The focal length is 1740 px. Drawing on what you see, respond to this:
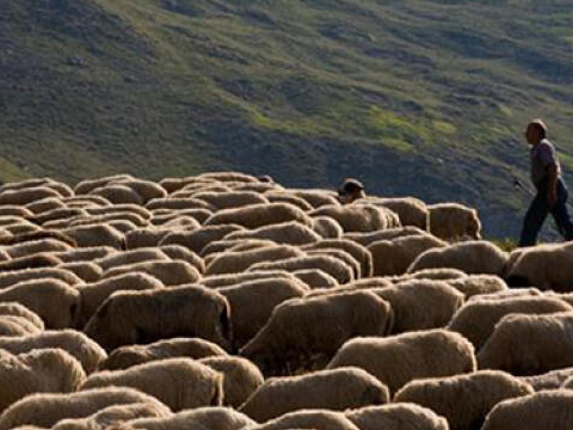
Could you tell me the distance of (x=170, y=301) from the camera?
77.5ft

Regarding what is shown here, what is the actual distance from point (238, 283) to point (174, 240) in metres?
6.04

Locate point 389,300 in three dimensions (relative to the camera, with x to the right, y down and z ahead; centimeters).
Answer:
(139, 115, 2347)

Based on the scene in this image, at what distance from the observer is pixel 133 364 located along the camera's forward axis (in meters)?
20.0

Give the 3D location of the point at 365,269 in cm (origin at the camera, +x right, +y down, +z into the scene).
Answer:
(130, 89, 2851)

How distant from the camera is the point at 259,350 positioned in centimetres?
2284

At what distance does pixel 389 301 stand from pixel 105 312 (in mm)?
3859

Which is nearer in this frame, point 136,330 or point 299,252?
point 136,330

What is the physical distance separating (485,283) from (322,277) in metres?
2.40

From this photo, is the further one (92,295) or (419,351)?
(92,295)

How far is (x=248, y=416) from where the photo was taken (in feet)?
58.4

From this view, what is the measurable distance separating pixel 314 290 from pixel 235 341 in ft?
4.30

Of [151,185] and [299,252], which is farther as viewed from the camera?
[151,185]

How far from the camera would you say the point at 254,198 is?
36.1 metres

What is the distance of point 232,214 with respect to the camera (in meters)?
33.1

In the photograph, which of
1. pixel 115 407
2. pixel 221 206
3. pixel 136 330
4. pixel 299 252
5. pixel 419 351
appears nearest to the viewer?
pixel 115 407

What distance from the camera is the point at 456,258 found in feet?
91.2

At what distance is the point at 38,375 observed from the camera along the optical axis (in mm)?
19037

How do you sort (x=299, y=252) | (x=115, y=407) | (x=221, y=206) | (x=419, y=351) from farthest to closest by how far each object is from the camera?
(x=221, y=206) > (x=299, y=252) > (x=419, y=351) > (x=115, y=407)

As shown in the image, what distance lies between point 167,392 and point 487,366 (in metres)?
4.54

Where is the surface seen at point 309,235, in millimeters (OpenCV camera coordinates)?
(409, 368, 30670)

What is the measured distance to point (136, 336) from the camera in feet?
76.9

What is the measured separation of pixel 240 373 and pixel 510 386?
10.2ft
